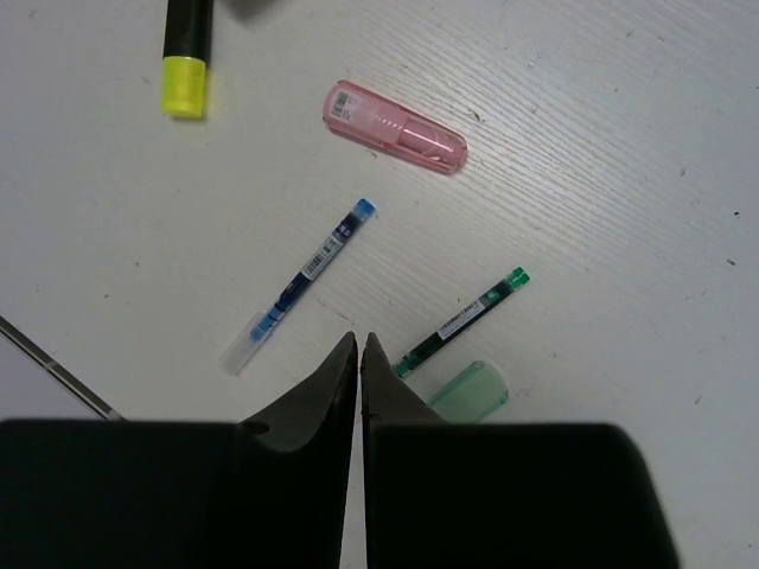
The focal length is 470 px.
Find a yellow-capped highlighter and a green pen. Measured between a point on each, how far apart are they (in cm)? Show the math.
Yellow-capped highlighter: at (187, 17), depth ≈ 27.9 cm
Green pen: at (517, 279), depth ≈ 25.5 cm
Offset in the image plane ≈ 25.0 cm
Depth offset = 27.9 − 25.5 = 2.4 cm
Total distance = √(offset in the image plane² + depth offset²) = √(25.0² + 2.4²) = 25.1 cm
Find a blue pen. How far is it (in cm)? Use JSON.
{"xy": [246, 344], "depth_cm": 30.1}
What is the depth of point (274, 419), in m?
0.08
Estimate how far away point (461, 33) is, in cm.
25.5
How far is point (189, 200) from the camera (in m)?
0.30
